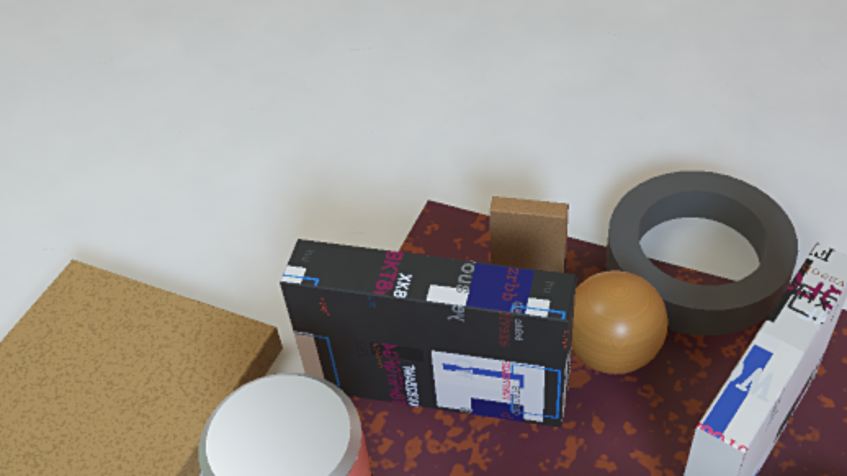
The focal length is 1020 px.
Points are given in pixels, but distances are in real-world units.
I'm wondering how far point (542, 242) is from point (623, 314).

0.08 m

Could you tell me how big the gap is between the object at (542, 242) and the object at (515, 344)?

0.07 m

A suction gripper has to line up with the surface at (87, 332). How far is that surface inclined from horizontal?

0 deg

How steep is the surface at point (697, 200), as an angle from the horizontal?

90 deg

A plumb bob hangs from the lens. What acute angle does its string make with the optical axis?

42 deg

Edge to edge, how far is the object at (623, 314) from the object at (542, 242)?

0.03 m

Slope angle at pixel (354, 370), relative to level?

90 deg

